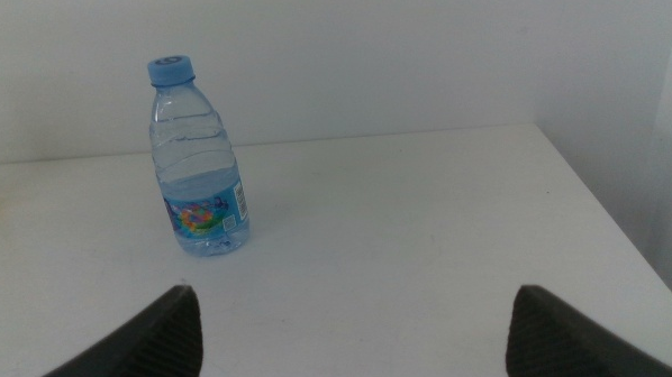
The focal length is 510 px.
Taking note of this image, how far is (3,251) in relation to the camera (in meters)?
0.474

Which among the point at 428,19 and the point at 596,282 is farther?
the point at 428,19

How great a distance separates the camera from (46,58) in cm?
61.0

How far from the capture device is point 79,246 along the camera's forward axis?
476 mm

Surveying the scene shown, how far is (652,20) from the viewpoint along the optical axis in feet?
1.870

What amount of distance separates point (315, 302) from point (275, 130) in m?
0.321

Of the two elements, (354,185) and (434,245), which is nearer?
(434,245)

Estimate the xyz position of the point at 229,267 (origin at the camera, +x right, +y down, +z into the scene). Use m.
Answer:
(-0.090, 0.067, 0.429)

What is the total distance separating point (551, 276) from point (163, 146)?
12.42 inches

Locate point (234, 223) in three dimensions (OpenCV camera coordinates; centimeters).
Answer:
(-8.8, 3.1, 44.0)

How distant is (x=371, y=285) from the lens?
15.55 inches

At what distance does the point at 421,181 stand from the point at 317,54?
7.84 inches

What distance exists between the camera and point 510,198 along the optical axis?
491mm

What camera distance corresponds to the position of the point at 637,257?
1.307 feet

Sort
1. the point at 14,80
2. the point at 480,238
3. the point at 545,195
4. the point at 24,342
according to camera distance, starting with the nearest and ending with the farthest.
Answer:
the point at 24,342 < the point at 480,238 < the point at 545,195 < the point at 14,80

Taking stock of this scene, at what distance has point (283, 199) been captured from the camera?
52.3 centimetres

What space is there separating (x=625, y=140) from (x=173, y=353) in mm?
683

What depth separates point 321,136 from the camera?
657 mm

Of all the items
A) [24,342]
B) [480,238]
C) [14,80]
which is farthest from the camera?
[14,80]

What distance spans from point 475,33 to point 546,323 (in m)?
0.537

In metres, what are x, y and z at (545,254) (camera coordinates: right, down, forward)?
(0.168, 0.053, 0.413)

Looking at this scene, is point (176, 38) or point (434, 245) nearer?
point (434, 245)

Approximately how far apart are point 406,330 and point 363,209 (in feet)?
0.542
